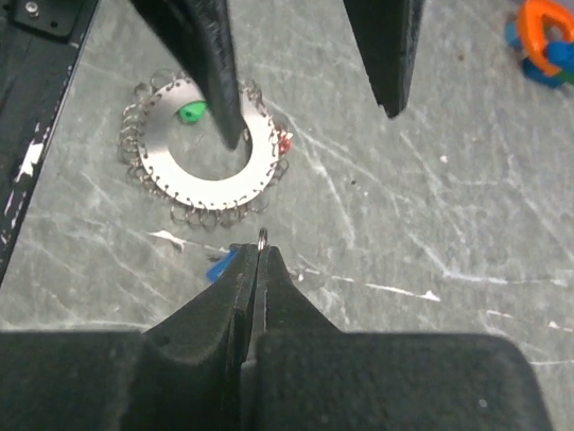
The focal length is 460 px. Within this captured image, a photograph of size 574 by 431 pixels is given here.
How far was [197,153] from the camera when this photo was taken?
450 mm

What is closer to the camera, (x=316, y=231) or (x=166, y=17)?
(x=166, y=17)

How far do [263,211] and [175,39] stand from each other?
31.0 cm

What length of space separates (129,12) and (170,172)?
176mm

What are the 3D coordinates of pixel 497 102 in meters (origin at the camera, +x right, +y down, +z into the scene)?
(0.301, -0.162, 0.659)

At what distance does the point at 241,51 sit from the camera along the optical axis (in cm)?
50.0

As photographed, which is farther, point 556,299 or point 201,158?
point 556,299

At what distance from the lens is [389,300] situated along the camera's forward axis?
50.2cm

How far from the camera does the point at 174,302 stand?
16.06 inches

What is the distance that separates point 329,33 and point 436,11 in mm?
202

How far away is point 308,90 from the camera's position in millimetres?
525

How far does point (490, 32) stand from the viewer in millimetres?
694

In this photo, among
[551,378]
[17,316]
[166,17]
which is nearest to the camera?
[166,17]

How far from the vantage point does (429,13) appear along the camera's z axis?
64.6 centimetres

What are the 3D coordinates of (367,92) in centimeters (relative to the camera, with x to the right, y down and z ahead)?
(9.8, -15.1, 56.2)

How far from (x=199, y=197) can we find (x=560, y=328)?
19.35 inches

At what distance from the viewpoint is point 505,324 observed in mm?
563

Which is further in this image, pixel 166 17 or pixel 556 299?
pixel 556 299

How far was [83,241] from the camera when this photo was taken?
38.8cm

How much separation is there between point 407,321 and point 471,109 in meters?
0.31

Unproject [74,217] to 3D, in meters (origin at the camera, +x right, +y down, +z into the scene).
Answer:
(-0.182, 0.001, 0.390)

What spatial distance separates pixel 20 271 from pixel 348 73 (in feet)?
1.34

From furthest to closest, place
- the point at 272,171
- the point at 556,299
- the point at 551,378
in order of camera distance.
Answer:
1. the point at 556,299
2. the point at 551,378
3. the point at 272,171
